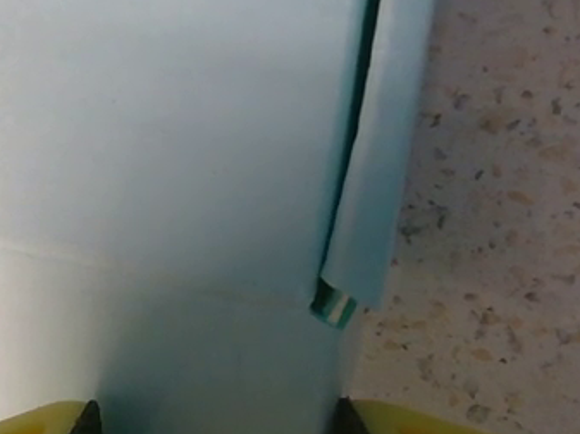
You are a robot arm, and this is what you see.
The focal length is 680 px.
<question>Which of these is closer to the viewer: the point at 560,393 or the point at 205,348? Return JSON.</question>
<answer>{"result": "point at 205,348"}</answer>
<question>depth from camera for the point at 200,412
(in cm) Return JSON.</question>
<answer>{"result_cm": 9.4}</answer>
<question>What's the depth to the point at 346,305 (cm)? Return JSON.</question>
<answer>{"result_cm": 8.8}</answer>
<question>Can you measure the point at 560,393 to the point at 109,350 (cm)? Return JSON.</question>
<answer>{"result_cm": 7.3}</answer>
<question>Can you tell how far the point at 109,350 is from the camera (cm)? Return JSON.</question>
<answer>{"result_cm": 9.4}</answer>
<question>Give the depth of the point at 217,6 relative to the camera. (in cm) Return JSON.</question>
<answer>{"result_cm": 8.8}</answer>
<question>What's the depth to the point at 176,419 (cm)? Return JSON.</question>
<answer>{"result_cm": 9.5}</answer>
